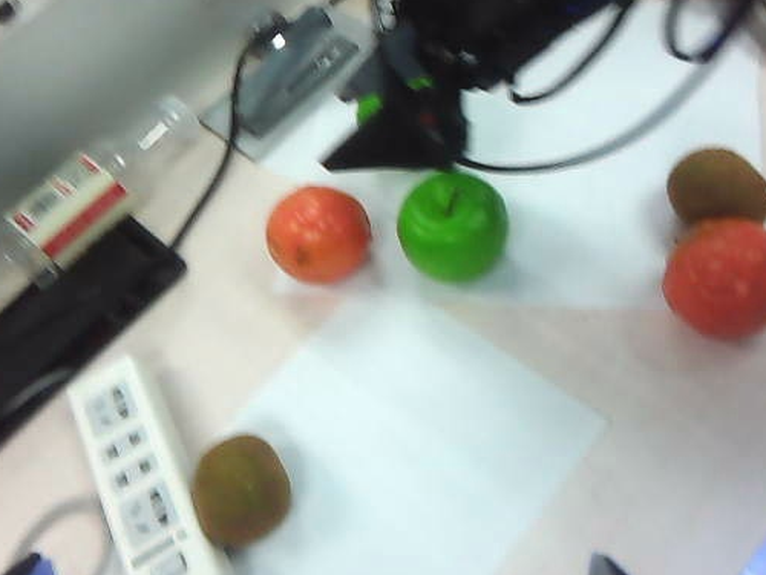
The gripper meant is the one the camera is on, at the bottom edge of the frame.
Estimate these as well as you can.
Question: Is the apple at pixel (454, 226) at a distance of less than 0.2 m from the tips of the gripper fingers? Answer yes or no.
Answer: No

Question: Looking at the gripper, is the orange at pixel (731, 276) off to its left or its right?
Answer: Confirmed: right.

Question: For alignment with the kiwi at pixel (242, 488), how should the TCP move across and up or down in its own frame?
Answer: The alignment correction needed for the kiwi at pixel (242, 488) in the end effector's frame is 8.1 cm to the left and 24.0 cm down.

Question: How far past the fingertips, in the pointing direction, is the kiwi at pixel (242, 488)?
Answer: 25.3 cm more.

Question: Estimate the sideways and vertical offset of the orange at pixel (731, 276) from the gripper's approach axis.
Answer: Move the gripper 21.2 cm to the right and 11.6 cm down.

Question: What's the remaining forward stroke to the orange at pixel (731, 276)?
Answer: About 30.3 cm.

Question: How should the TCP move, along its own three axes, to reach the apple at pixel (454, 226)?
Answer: Using the gripper's own axes, the move from the fingertips to the apple at pixel (454, 226) is 5.4 cm to the right, 11.4 cm down and 37.1 cm forward.

